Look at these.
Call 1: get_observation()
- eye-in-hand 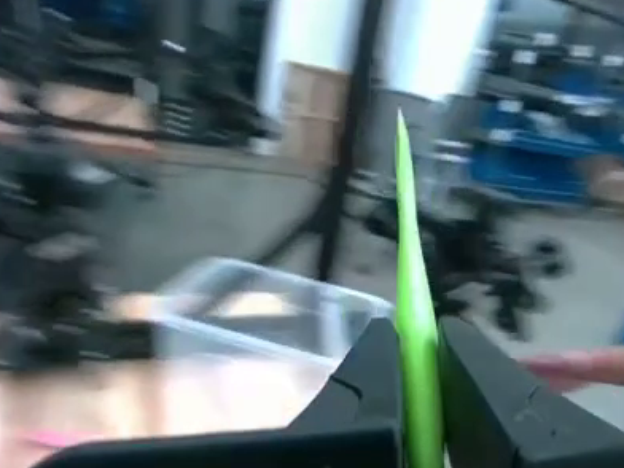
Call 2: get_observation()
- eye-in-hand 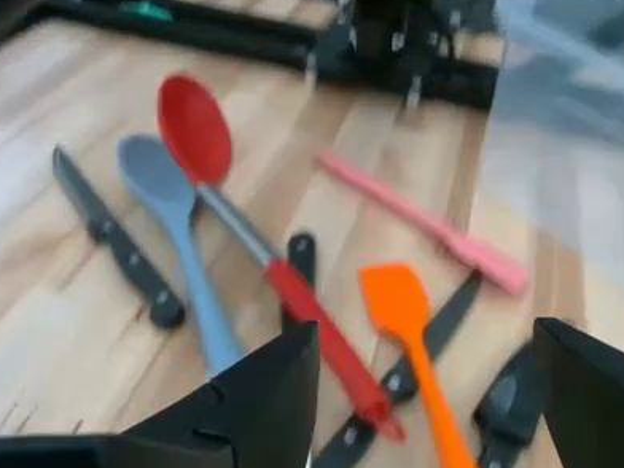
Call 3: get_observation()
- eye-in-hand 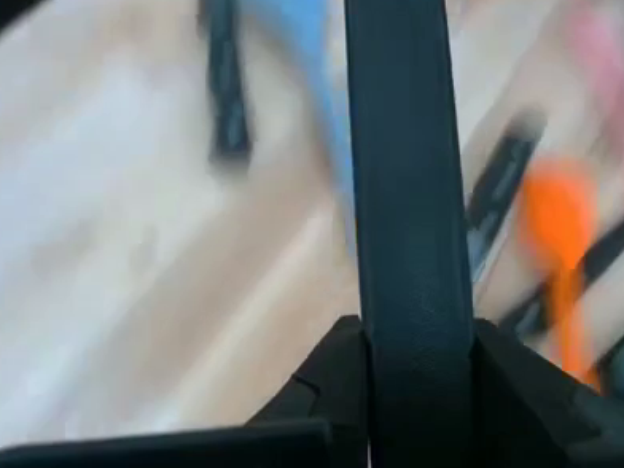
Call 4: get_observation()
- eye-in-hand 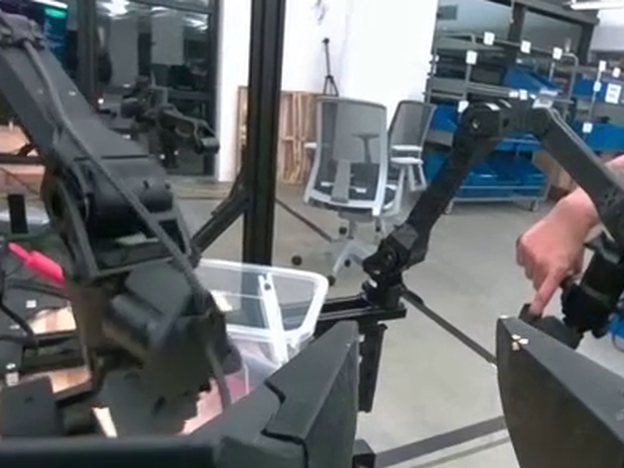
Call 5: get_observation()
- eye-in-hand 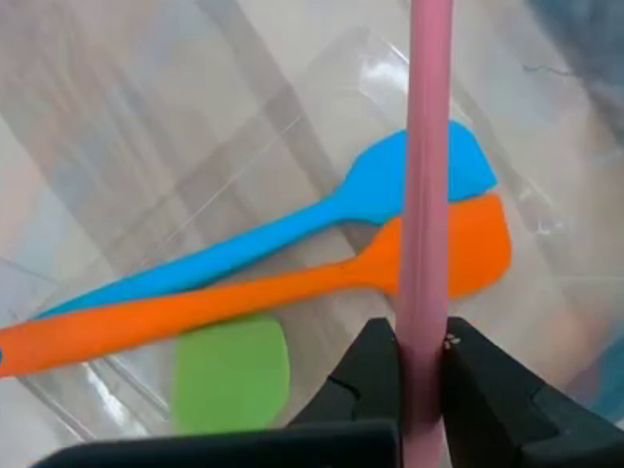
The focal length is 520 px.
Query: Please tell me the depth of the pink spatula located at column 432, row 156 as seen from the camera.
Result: 0.09 m
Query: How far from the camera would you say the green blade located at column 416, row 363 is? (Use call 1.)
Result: 0.08 m
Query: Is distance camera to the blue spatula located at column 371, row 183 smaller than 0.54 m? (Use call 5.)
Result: yes
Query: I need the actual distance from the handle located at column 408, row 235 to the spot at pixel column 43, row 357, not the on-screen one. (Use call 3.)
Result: 0.18 m
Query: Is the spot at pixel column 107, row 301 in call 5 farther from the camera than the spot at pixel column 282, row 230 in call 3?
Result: no
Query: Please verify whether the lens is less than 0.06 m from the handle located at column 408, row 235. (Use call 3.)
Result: no
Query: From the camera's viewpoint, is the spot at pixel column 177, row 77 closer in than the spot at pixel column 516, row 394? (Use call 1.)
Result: no
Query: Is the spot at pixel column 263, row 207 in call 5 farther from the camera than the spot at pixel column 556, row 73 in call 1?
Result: no
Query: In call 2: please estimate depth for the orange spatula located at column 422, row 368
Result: 0.29 m
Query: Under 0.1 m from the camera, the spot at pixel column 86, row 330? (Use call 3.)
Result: no
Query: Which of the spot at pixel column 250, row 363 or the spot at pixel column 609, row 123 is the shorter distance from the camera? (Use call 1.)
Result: the spot at pixel column 250, row 363
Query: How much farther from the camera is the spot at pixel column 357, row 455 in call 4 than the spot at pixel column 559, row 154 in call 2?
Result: 0.21 m
